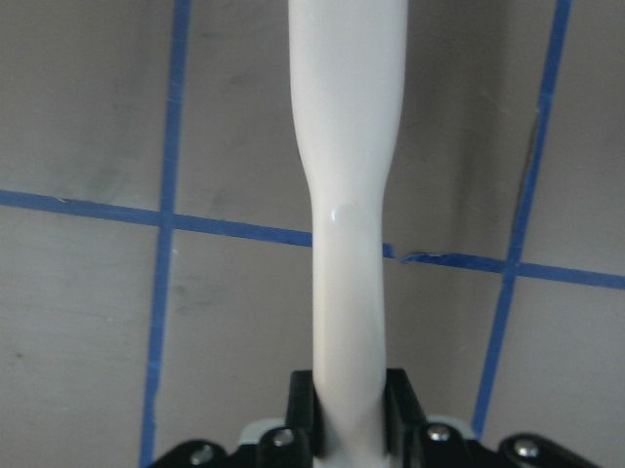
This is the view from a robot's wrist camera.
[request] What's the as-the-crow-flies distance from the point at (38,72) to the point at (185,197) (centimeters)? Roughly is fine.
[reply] Approximately 12 cm.
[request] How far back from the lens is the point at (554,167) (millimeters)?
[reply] Approximately 300 mm.
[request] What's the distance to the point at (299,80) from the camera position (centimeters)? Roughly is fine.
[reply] Approximately 16 cm.
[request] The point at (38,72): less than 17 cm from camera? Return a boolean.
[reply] False
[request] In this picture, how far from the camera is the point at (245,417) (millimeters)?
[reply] Approximately 326 mm.
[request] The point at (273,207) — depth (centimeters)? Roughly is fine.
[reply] Approximately 30 cm.
